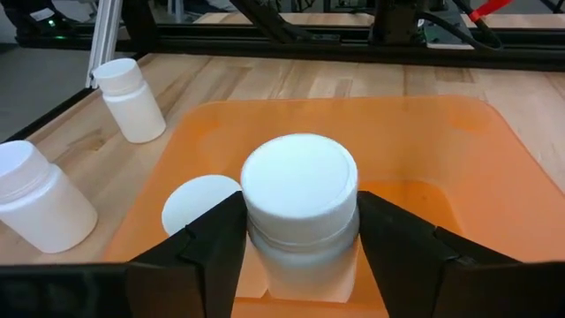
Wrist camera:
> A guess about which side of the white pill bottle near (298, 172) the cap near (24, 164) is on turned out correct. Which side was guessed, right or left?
left
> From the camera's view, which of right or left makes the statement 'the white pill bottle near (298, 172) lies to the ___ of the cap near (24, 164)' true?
right
